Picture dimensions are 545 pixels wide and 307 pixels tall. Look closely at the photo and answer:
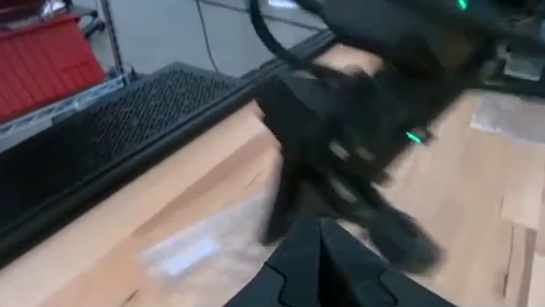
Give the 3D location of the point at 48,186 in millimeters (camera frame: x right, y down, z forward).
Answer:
(-344, 51, 579)

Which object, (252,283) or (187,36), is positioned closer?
(252,283)

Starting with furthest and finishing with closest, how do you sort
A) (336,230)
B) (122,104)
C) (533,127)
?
(122,104) → (533,127) → (336,230)

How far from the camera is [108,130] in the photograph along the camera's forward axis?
72.5cm

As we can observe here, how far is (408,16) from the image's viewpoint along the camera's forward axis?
0.542 feet

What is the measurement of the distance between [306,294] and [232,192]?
32.1cm

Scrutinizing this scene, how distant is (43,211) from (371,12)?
12.24 inches

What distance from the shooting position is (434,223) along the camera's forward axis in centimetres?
35.0

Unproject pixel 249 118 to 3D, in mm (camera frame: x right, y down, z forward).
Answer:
(-30, -46, 497)

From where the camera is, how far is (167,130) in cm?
42.8

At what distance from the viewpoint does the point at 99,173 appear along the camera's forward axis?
1.204 ft

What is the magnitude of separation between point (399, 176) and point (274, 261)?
1.178 ft

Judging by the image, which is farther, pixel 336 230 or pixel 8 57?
pixel 8 57

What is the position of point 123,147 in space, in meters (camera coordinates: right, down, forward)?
(-0.271, -0.011, 0.694)

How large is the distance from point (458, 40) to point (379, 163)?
0.280ft

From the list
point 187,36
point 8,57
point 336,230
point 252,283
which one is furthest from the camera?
point 187,36

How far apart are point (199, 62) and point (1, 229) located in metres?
2.259

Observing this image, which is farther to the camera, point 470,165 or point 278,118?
point 470,165

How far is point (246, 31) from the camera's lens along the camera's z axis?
290.4 centimetres

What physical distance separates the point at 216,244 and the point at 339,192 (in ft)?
0.442

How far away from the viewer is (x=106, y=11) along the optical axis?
1188mm

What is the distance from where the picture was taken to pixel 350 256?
0.249 feet

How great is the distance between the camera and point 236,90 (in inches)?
20.43
